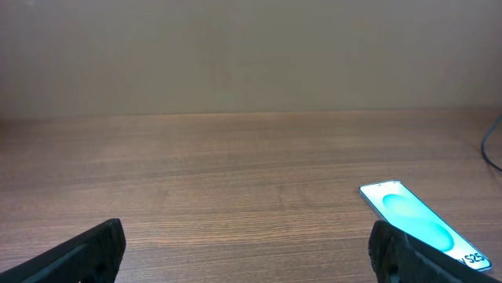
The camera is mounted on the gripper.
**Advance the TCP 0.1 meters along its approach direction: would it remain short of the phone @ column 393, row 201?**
Yes

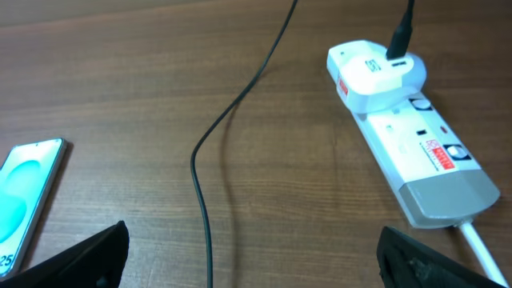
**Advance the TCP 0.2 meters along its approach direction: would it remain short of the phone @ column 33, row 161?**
No

